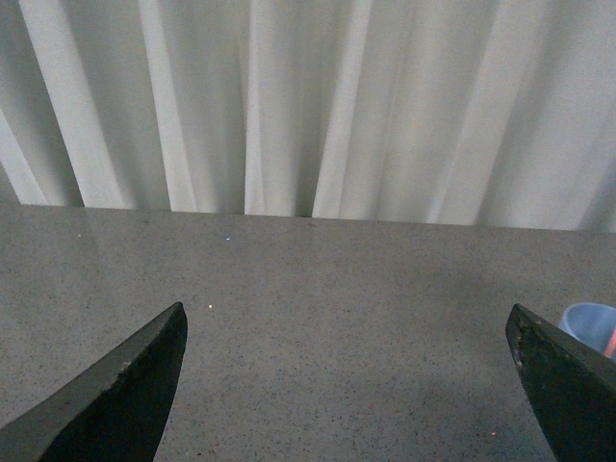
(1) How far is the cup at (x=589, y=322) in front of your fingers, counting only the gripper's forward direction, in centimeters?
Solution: 19.1 cm
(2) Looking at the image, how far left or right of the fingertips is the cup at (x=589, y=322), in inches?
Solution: right by 10.1 in
